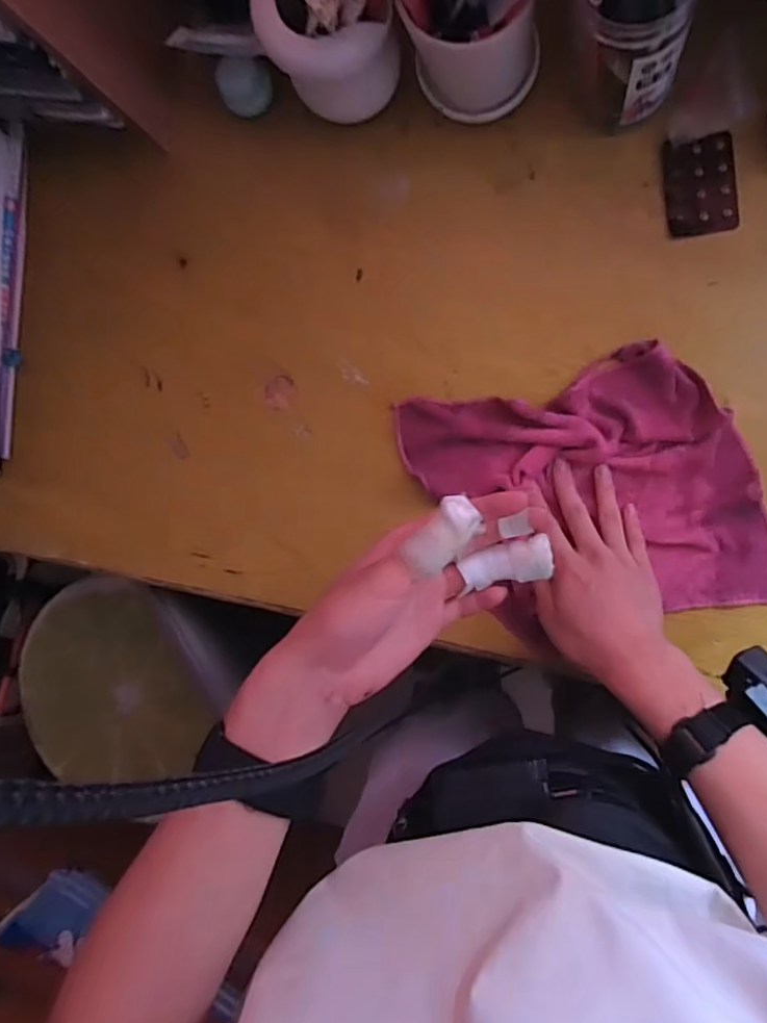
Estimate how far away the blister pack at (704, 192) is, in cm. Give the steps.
Endpoints: (700, 136), (700, 237)
True size ≈ 8.2 cm
Apparent size = 237 − 136 = 101 px
Focal length ≈ 600 px
Distance from the camera = focal length × true size / apparent size = 600 × 8.2 / 101 = 48.7 cm
